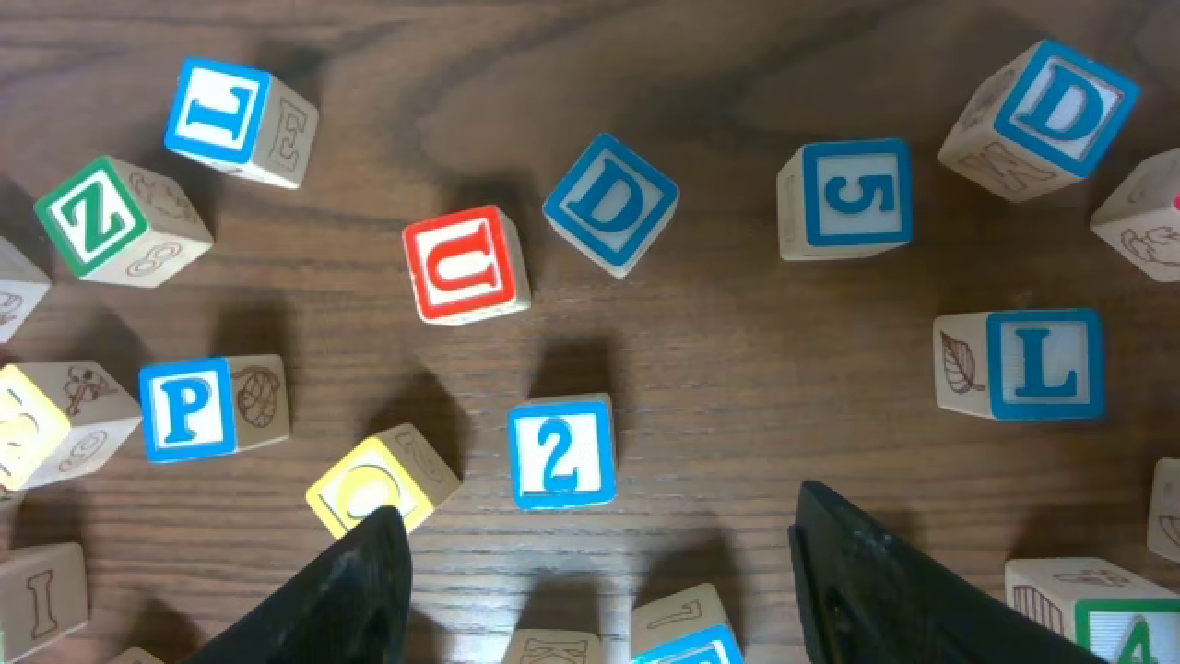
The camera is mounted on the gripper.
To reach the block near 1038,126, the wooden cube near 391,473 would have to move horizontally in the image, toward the right.
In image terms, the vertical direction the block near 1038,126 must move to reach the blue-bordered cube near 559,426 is down.
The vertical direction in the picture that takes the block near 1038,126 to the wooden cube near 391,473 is down.
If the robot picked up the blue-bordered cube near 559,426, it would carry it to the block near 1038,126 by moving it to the right in the frame.
